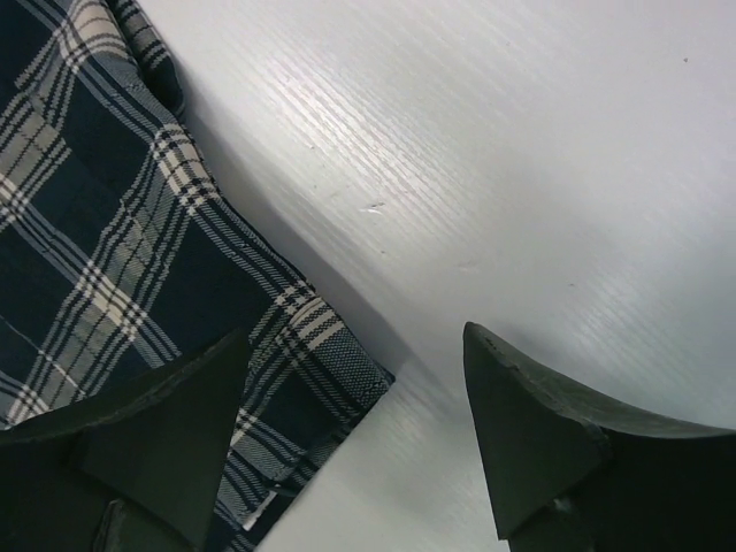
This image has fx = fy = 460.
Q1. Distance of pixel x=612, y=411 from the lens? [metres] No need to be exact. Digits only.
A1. 0.08

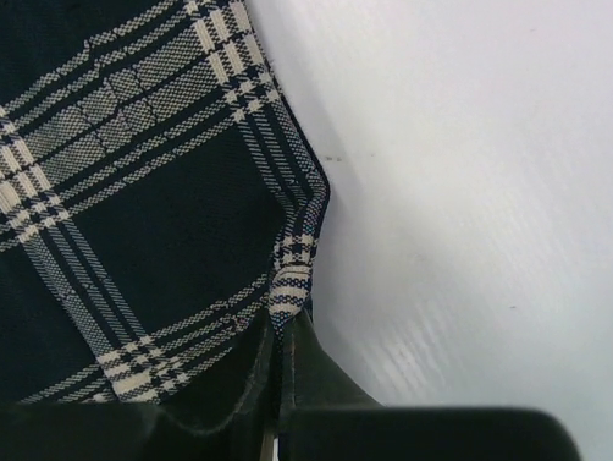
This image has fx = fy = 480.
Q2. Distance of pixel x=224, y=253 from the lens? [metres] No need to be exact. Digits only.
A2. 0.15

